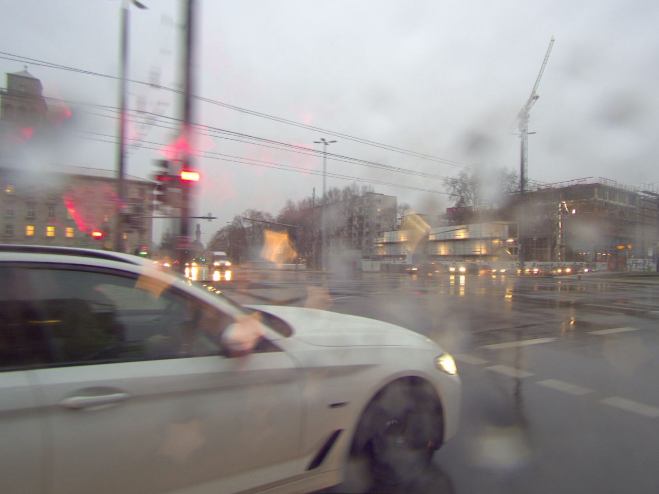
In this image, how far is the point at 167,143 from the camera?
34.0 ft

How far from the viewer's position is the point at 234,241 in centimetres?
1749

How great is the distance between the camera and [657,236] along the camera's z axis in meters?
30.8

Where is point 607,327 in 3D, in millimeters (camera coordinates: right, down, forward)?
(5698, 1583, 8052)

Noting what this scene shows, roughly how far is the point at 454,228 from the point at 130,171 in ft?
214

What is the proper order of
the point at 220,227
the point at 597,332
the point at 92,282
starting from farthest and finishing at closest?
1. the point at 220,227
2. the point at 597,332
3. the point at 92,282

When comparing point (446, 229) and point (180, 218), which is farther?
point (446, 229)

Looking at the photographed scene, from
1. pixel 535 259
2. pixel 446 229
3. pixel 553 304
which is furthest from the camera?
pixel 446 229

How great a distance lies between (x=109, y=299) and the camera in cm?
309

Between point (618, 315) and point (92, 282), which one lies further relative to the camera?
point (618, 315)

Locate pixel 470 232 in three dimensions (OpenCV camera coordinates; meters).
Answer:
(25.40, -2.45, 72.03)

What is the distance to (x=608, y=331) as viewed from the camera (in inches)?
302

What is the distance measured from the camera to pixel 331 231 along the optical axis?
44073 mm

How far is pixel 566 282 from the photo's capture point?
32.4 m

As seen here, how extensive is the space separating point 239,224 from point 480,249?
60567 millimetres

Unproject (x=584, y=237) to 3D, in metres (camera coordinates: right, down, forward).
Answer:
(31.81, -1.19, 49.21)

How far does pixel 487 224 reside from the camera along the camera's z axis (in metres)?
69.8

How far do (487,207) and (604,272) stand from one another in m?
38.1

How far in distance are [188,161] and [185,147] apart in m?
0.34

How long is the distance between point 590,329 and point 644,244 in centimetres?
6080

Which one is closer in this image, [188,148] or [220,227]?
[188,148]

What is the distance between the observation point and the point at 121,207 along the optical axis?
18.9m

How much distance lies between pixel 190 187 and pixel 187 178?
209 millimetres
